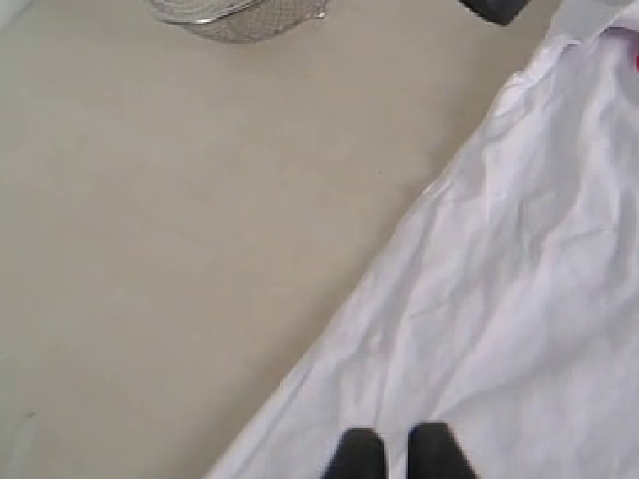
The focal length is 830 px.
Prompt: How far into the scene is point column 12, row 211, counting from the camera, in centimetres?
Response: 69.5 centimetres.

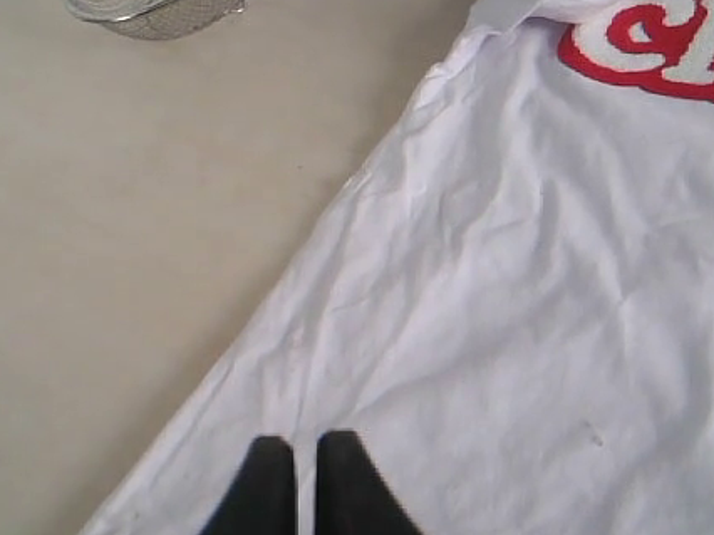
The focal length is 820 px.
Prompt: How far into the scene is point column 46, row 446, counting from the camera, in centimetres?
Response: 46.2 centimetres.

